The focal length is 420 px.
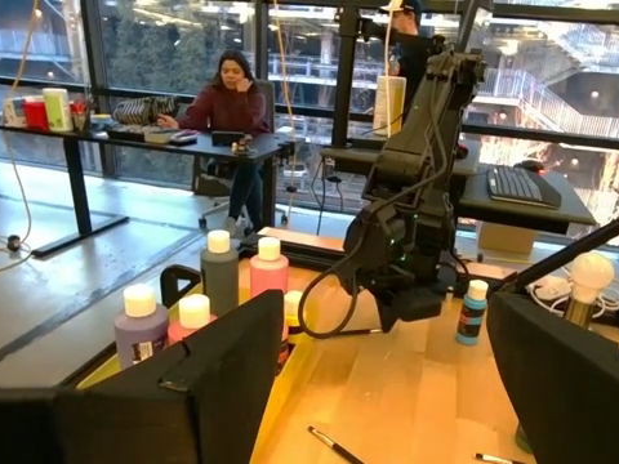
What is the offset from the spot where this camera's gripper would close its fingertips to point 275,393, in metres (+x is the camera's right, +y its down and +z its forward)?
(-0.058, 0.167, 0.377)

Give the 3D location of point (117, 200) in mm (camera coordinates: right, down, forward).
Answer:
(-1642, -272, 3750)

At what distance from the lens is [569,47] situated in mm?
2867

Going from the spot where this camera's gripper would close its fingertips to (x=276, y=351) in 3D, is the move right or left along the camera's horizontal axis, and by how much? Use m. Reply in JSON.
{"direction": "left", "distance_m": 0.027}

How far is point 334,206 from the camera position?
3.505 meters

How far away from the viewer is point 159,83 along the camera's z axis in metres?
3.754

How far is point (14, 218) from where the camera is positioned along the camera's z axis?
10.545ft

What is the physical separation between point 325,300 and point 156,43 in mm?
3635

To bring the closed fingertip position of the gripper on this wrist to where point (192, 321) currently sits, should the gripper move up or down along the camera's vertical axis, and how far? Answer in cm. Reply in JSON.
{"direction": "down", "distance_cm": 6.2}

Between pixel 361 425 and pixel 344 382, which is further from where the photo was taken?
pixel 344 382

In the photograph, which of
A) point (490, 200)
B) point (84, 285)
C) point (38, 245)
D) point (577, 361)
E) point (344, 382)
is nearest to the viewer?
point (577, 361)

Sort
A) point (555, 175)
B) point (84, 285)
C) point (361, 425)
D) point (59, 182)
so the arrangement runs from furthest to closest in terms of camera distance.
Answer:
point (59, 182) → point (84, 285) → point (555, 175) → point (361, 425)

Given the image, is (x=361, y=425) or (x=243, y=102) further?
(x=243, y=102)

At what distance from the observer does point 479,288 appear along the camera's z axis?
1.936 ft

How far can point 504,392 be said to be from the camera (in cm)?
52.6

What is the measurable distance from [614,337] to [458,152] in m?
0.768

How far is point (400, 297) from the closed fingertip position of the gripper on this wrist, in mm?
461

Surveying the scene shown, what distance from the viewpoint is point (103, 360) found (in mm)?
531

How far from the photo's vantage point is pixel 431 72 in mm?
614

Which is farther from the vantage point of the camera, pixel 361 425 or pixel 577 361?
pixel 361 425

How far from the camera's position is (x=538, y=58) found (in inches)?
116.22

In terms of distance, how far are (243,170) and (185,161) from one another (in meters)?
1.541

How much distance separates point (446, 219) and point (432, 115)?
206mm

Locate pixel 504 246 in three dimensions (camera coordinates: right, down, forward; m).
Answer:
(1.427, 0.108, 2.927)

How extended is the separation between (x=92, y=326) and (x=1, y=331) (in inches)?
14.30

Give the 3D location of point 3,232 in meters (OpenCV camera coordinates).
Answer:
(-2.046, 0.006, 2.967)

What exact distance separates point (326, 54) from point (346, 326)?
3.117 metres
